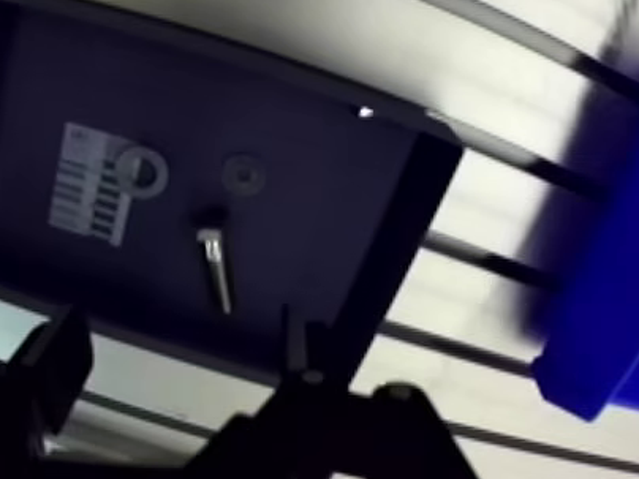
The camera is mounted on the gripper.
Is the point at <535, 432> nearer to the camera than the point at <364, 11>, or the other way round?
the point at <364, 11>

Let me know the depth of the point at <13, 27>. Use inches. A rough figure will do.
9 in

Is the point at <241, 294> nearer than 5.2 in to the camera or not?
no

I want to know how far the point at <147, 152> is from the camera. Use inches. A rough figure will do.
9 in

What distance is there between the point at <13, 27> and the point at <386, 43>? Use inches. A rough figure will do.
6 in

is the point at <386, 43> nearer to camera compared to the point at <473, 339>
yes

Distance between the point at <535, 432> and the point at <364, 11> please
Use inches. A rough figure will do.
10 in

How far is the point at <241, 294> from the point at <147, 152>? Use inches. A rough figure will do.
3 in

